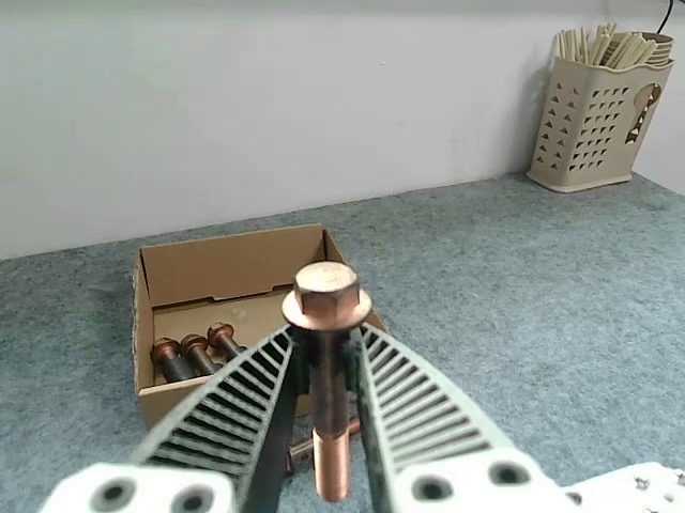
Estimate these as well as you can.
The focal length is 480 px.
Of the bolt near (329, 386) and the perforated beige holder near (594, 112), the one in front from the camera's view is the bolt.
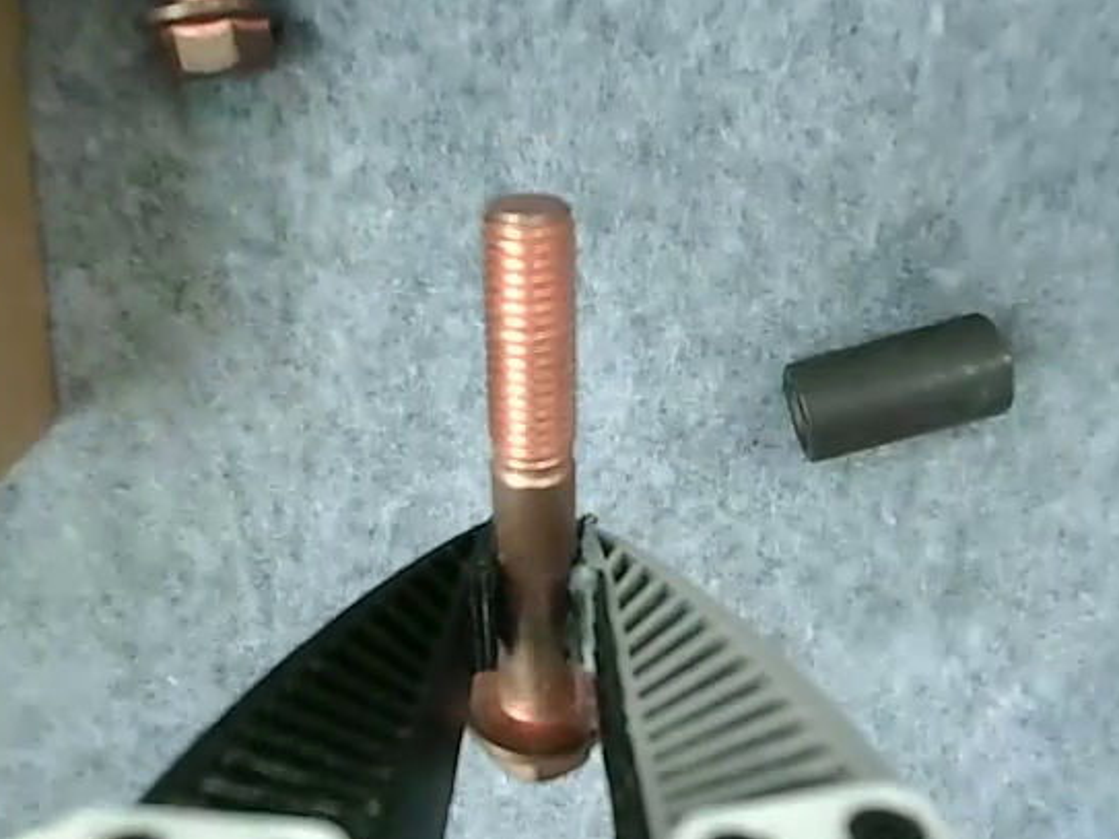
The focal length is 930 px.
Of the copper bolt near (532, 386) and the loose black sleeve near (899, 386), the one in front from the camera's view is the copper bolt.
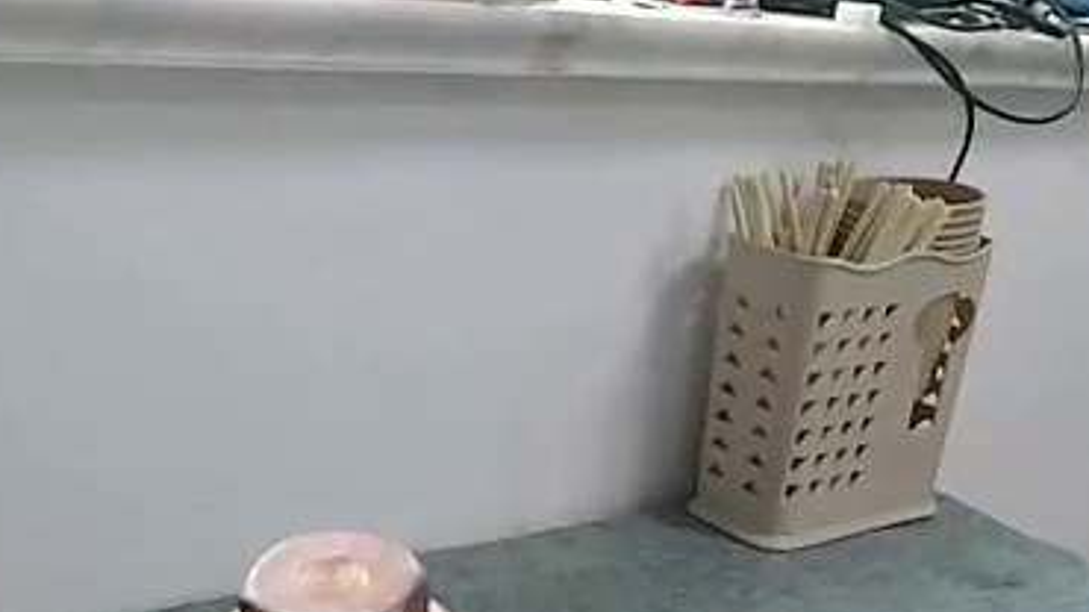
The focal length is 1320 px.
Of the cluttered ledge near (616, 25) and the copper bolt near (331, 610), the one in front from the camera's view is the copper bolt.
